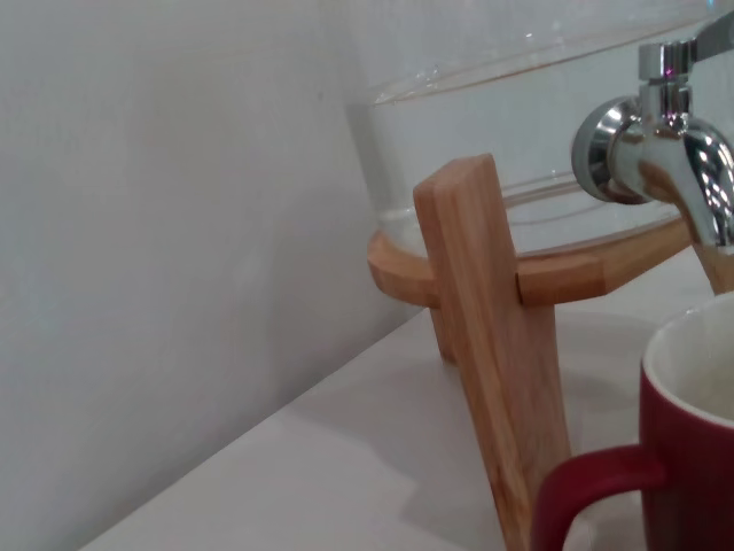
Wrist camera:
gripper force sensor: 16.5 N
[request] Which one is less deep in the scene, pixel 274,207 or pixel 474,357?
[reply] Pixel 474,357
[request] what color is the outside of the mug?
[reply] dark red
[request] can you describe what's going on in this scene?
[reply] a clear container of liquid sits on a wooden stand, with a shiny metal tap on its front. a mug is in the lower right corner near the tap, and there's a plain pale wall behind a white surface.
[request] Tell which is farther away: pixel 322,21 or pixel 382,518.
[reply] Pixel 322,21
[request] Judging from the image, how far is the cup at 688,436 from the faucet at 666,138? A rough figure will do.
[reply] 0.08m
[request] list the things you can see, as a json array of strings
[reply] ["glass container", "tap", "wooden stand", "mug", "wall", "white surface"]
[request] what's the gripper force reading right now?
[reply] the gripper force is reading 16.5 N.
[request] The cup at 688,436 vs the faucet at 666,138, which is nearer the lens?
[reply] The cup
